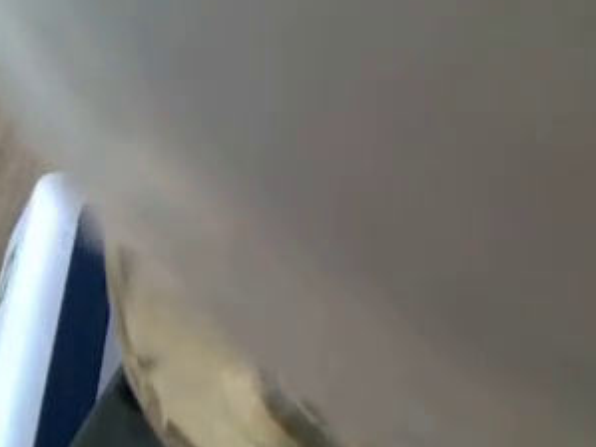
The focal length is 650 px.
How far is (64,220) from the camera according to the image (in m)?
0.176

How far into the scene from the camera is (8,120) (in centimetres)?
24.6

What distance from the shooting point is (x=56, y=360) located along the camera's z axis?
159 millimetres

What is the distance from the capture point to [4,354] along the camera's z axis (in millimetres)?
156

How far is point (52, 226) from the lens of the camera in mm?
174
